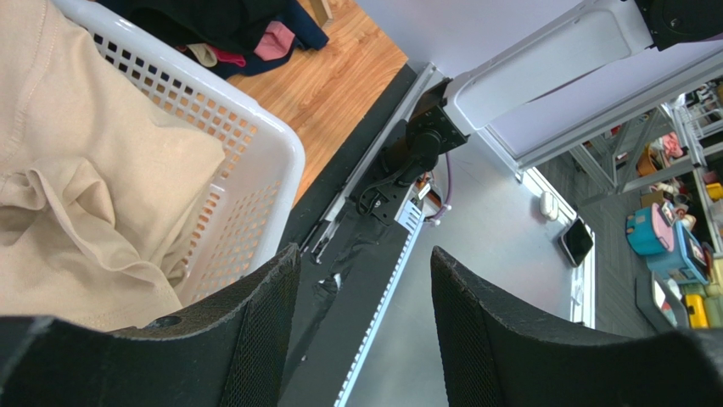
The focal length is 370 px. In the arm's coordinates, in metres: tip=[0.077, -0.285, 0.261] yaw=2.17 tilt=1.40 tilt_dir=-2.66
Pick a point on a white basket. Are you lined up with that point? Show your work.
White basket: at (255, 186)
Spot straight below the gripper: (211, 331)
Offset right in the image ≈ 0.003 m
Offset up in the image ≈ 0.134 m
Image right, in the arm's axes = (cos(yaw), sin(yaw)) = (cos(2.17), sin(2.17)) = (-0.564, 0.826)
Image up, in the arm's axes = (-sin(yaw), cos(yaw)) = (-0.826, -0.564)
Move = offset right · image right + offset up · image up = 0.003 · (-0.564, 0.826) + 0.134 · (-0.826, -0.564) = (-0.112, -0.073) m
Target = tip + move = (0.077, -0.285) + (-0.112, -0.073) = (-0.035, -0.358) m
Distance to move = √((-0.112)² + (-0.073)²) = 0.134 m
Lined up (within 0.02 m)? 0.134 ≥ 0.02, so no
